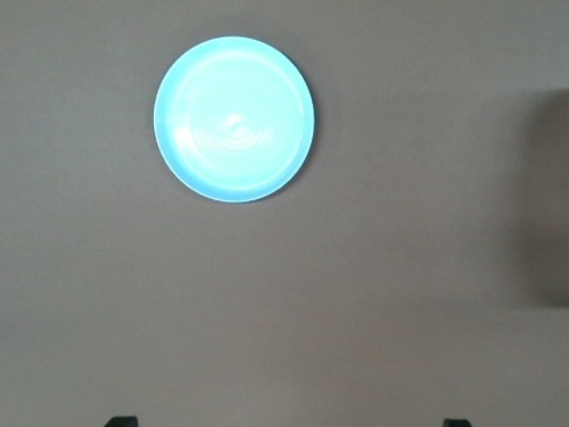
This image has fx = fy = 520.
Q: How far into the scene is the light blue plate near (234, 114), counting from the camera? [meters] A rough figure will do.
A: It's roughly 0.59 meters from the lens.
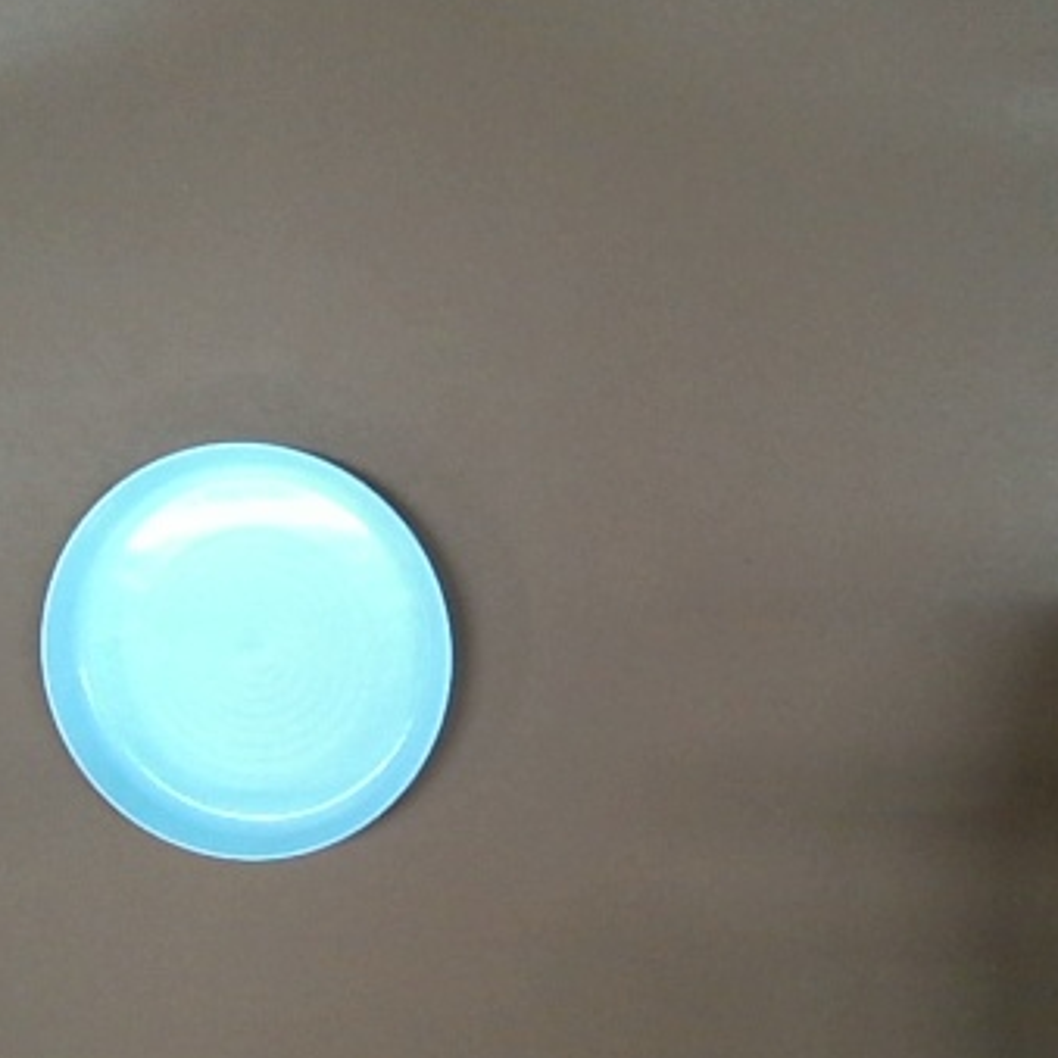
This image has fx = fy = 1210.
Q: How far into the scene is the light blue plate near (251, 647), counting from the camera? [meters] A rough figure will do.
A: It's roughly 0.54 meters from the lens.
